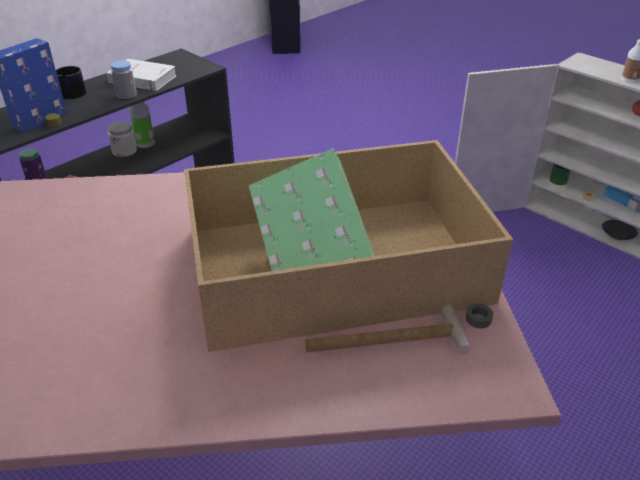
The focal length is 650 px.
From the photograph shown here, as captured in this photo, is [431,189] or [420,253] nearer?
[420,253]

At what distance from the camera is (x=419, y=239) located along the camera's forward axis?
152.3 centimetres

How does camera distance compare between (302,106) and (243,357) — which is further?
(302,106)

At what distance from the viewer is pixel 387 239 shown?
4.996 feet

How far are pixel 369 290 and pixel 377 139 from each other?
2.344 metres

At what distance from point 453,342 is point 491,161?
5.509 feet

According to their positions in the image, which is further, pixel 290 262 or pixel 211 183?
pixel 211 183

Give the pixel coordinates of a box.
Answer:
(310, 215)

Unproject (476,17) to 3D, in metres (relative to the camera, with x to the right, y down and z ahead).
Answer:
(1.210, -1.720, 5.030)

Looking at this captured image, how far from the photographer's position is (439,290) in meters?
1.289

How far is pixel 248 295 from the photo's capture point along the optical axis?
1.183m

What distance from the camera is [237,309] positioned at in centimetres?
119.7

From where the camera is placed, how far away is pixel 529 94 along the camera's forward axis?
2617mm

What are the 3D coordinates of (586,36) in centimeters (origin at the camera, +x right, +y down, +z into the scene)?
(193.0, -147.3, 471.2)

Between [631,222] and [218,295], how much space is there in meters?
2.081

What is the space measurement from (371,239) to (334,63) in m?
3.022

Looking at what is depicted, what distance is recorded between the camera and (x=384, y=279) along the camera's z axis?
1237mm

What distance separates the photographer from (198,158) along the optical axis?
8.728ft
